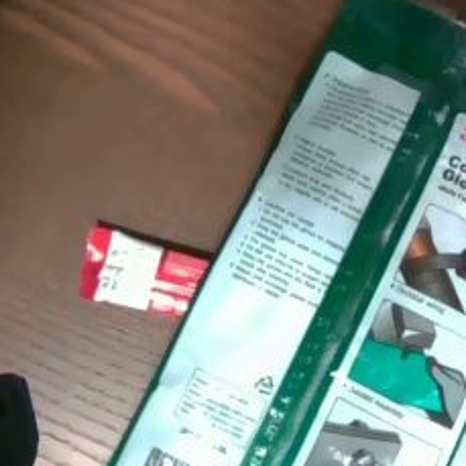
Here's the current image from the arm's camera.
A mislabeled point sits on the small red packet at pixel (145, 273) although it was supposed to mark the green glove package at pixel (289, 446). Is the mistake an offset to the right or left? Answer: Left.
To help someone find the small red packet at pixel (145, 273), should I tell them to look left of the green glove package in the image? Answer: Yes.
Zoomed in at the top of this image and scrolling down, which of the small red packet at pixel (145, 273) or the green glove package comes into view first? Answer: The small red packet.
